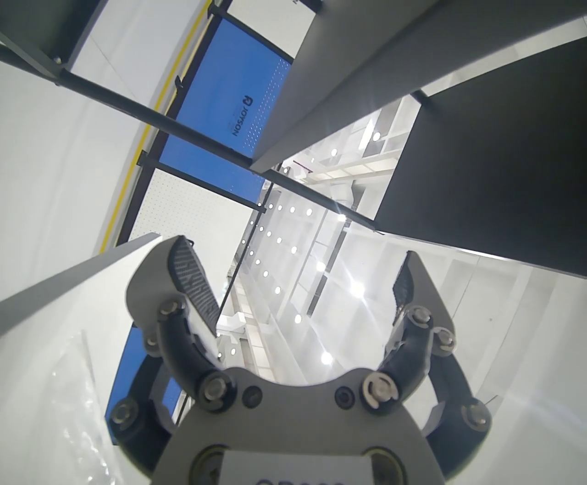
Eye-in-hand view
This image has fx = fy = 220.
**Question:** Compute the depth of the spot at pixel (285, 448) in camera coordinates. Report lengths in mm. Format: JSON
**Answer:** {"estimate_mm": 49}

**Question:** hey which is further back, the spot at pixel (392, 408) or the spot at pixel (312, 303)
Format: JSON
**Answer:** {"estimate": "spot at pixel (312, 303)"}

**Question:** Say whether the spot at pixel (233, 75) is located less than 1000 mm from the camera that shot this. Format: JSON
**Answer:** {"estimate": false}

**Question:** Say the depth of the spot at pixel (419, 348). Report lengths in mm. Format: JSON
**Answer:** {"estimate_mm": 70}

